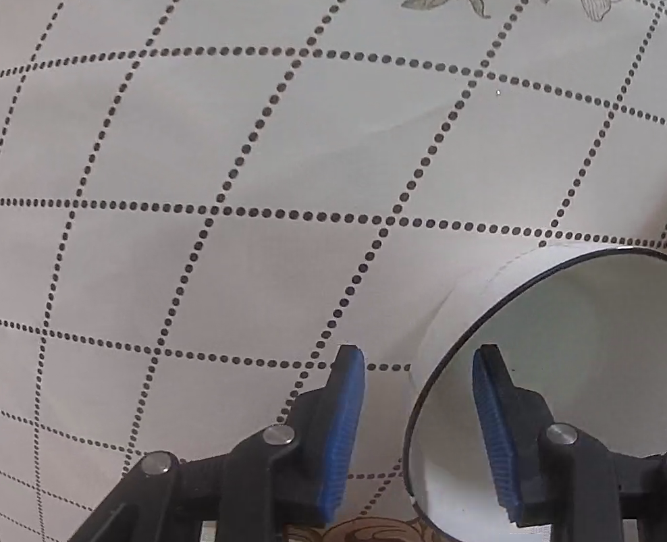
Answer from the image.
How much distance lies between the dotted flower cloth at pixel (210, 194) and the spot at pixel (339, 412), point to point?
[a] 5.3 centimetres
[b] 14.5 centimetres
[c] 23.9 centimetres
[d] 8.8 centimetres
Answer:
[d] 8.8 centimetres
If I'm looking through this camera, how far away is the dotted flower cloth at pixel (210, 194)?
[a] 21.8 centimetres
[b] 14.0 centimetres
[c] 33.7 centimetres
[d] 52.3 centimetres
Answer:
[b] 14.0 centimetres
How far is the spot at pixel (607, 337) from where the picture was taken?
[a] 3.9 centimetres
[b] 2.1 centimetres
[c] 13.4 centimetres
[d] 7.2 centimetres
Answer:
[c] 13.4 centimetres
